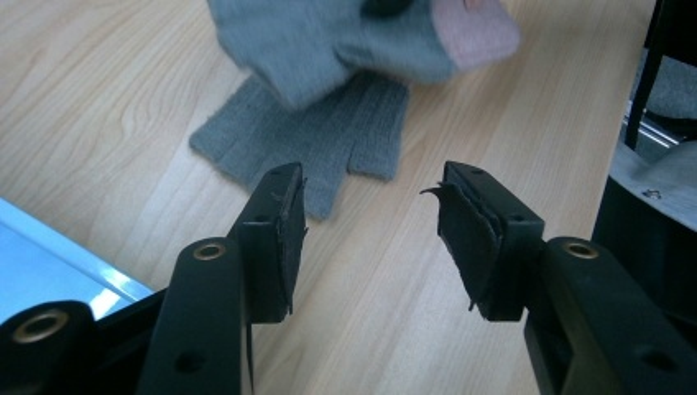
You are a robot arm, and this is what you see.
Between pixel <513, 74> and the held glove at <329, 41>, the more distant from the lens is pixel <513, 74>.
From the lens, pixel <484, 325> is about 7.7 in away.
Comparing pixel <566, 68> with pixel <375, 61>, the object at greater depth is pixel <566, 68>.
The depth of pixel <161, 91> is 8.7 in.
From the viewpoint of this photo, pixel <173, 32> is 9.3 in away.
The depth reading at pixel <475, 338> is 7.6 in.
